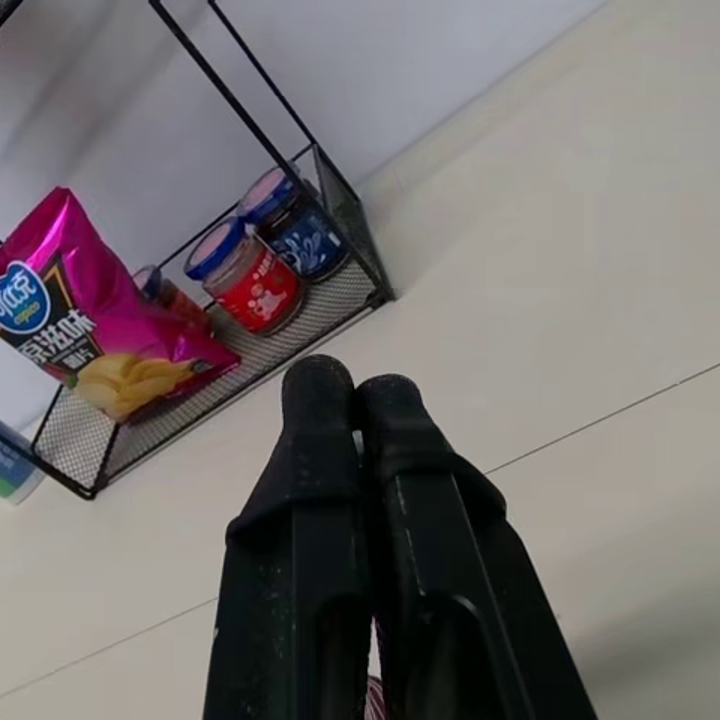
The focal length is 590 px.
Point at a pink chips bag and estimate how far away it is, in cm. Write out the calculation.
Position in the image: (53, 293)
Opposite edges: (3, 243), (159, 397)
Span in the image = √((159 - 3)² + (397 - 243)²) = 219 px
Physical span ≈ 15.8 cm
Distance from the camera = focal length · physical span / span in the image = 590 · 15.8 / 219 = 42.6 cm
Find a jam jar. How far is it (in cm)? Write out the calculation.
Position in the image: (254, 285)
Opposite edges: (203, 237), (288, 319)
Span in the image = √((288 - 203)² + (319 - 237)²) = 118 px
Physical span ≈ 9.0 cm
Distance from the camera = focal length · physical span / span in the image = 590 · 9.0 / 118 = 45.0 cm
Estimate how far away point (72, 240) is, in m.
0.395
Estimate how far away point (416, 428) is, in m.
0.079
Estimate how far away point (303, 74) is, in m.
0.519
